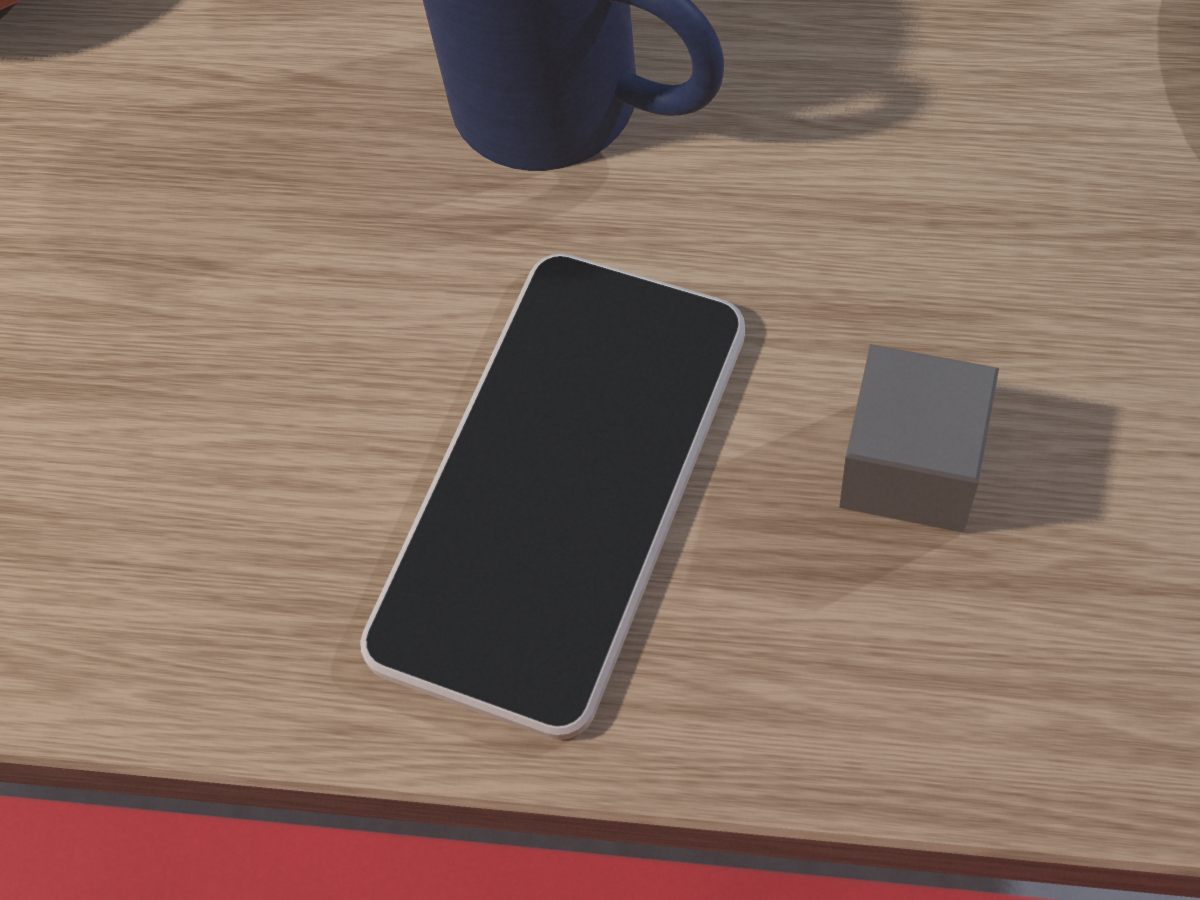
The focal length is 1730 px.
the phone at (x=555, y=496) depth estimate: 521 mm.
the block at (x=918, y=438) depth: 489 mm.
depth of the mug at (x=560, y=74): 540 mm.
